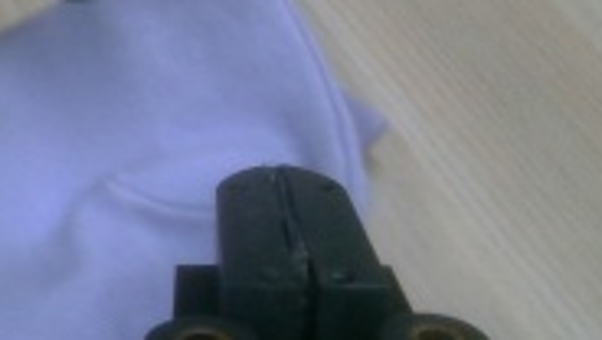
Operator: Compute the depth of the spot at pixel x=404, y=106 in camera coordinates. (Unit: mm) Roughly is fine. Digits only.
Robot: 164
Operator: Tell me the distance between the camera and the spot at pixel x=348, y=8. (Unit: mm) Roughly is fine. Digits only.
Robot: 174
Operator: Distance, the spot at pixel x=404, y=106 to the spot at pixel x=518, y=34, in mm? Roughly is fine. Digits only.
Robot: 34
Operator: Along the viewing direction, how far away is the spot at pixel x=498, y=132, in mm? Roughly is fine. Digits only.
Robot: 163
